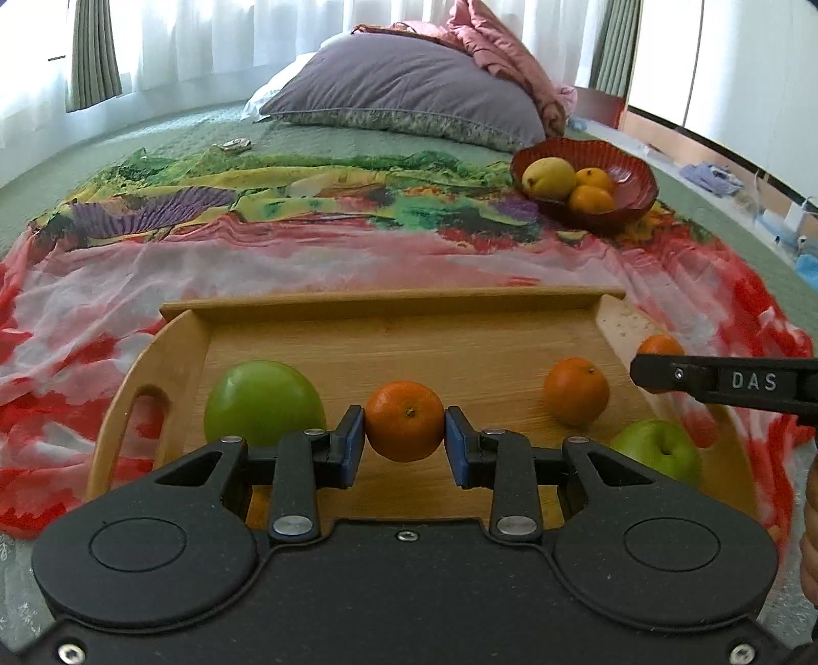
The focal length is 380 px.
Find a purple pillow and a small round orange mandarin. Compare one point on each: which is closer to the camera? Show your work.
Purple pillow: pixel (409, 97), depth ≈ 71.2 cm
Small round orange mandarin: pixel (403, 420), depth ≈ 13.5 cm
Compare the depths: 13.5 < 71.2
Closer to the camera: small round orange mandarin
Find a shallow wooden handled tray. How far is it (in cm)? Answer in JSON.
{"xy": [388, 302], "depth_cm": 26.0}
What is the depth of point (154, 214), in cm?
38.6
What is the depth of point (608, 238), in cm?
42.5
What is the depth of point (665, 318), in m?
0.296
